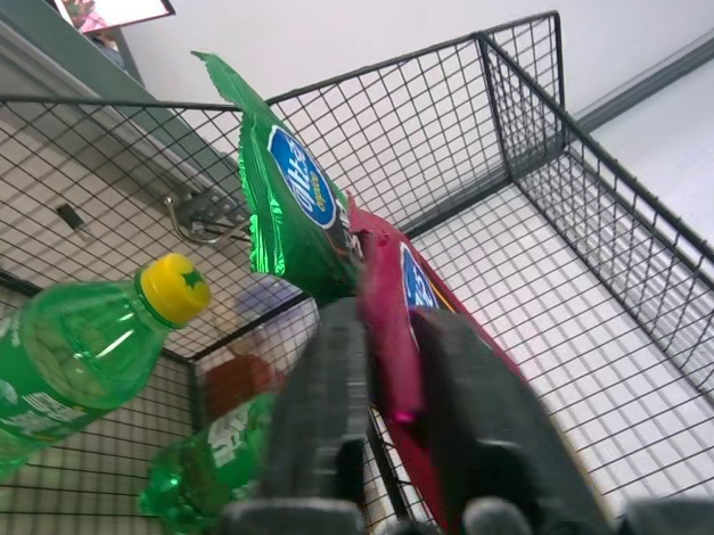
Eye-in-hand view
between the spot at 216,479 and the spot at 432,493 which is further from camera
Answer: the spot at 216,479
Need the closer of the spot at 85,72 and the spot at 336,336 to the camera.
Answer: the spot at 336,336
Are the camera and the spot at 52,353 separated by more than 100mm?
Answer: yes
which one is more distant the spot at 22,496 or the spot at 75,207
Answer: the spot at 75,207
